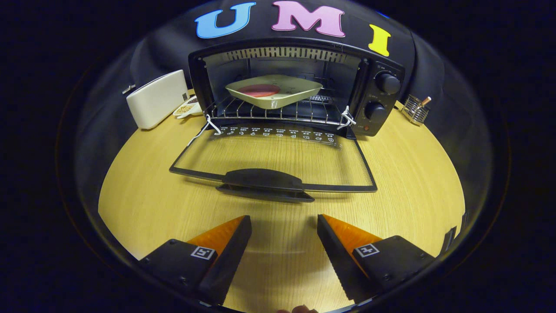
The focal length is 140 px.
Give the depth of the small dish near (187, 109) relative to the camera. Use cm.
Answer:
31.4 cm
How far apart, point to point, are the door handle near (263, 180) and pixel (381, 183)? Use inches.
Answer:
7.3 in
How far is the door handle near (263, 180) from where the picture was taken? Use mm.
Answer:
140 mm
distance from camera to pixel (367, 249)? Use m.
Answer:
0.060 m
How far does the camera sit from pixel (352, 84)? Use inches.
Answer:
6.4 in
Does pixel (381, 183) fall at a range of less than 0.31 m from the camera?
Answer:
Yes
